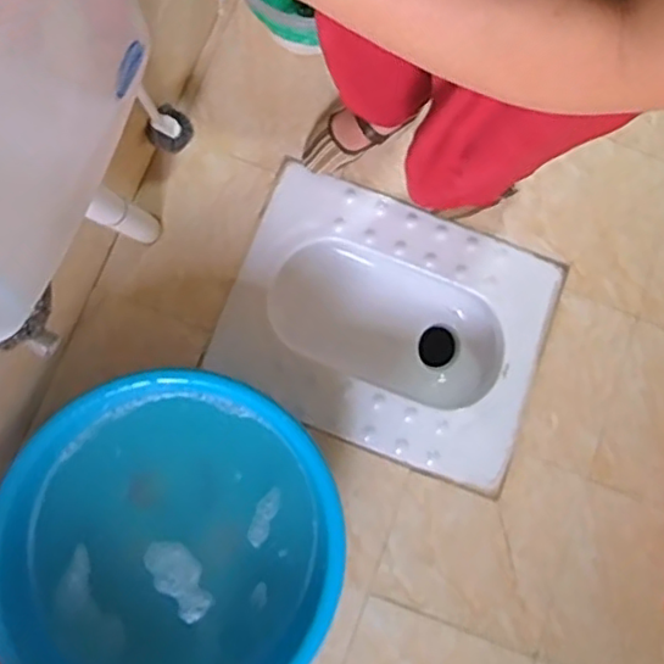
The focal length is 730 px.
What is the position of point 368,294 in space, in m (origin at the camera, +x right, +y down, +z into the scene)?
(0.071, -0.082, 1.395)

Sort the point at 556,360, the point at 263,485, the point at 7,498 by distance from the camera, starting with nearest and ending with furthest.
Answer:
1. the point at 7,498
2. the point at 263,485
3. the point at 556,360

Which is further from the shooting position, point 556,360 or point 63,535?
point 556,360

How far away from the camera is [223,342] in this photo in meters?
1.267

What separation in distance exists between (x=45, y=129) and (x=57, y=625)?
30.38 inches

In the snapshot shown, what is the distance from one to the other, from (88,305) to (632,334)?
0.959m

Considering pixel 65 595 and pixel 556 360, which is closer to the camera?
pixel 65 595

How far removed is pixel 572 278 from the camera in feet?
4.245

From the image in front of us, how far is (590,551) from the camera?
4.328 ft

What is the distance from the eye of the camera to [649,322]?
1304 mm

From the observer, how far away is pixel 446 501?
4.279ft

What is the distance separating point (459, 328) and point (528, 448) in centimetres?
24.3

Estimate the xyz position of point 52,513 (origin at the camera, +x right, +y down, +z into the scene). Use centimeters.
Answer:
(-41.8, 25.8, 117.3)

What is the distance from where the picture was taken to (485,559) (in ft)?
4.261

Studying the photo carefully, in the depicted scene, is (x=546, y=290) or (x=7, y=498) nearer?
(x=7, y=498)

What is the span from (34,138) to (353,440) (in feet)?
2.645

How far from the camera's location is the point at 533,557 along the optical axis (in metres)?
1.302

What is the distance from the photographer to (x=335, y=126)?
4.029 ft

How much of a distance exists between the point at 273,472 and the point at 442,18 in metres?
0.990

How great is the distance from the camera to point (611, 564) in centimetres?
132.0

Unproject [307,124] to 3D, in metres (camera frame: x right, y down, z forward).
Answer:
(-0.043, -0.372, 1.243)

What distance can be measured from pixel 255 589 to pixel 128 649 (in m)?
0.190

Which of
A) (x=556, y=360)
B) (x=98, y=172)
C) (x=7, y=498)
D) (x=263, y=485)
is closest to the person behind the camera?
(x=98, y=172)
